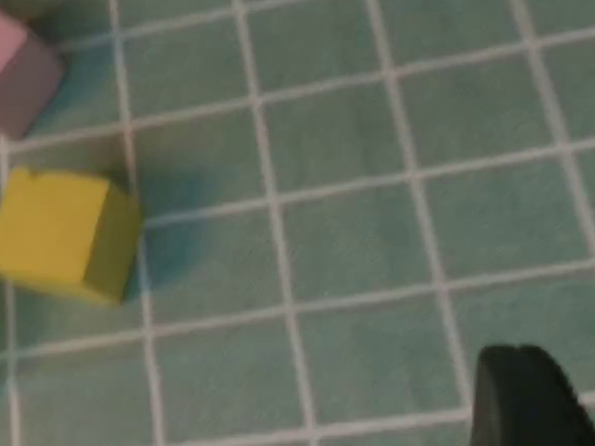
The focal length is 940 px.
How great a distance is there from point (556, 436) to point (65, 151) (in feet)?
0.899

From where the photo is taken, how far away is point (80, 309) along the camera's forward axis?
31.5 centimetres

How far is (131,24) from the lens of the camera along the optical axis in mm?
351

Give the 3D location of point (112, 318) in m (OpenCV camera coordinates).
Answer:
(-0.062, 0.032, 0.312)

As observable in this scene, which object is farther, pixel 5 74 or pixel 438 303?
pixel 5 74

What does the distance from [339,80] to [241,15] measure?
0.155 ft

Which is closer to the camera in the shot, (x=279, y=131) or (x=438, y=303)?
(x=438, y=303)

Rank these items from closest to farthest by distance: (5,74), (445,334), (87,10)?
1. (445,334)
2. (5,74)
3. (87,10)

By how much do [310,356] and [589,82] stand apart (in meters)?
0.126

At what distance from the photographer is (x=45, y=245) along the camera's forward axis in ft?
0.939

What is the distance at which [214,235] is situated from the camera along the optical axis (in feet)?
1.035

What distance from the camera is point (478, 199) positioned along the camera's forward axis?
30.3cm

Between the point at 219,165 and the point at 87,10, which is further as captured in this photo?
the point at 87,10

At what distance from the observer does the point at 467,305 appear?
292mm

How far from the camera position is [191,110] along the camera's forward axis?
33.3cm

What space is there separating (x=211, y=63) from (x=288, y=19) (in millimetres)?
32

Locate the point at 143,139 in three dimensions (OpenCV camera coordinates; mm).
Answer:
(-55, -30, 333)

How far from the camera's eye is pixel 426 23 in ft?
1.078

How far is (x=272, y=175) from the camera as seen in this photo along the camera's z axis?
0.319m

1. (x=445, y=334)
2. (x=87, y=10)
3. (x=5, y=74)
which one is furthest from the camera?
(x=87, y=10)

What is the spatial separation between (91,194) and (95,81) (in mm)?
73

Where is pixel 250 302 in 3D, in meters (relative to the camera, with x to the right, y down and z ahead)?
(-0.015, 0.026, 0.305)
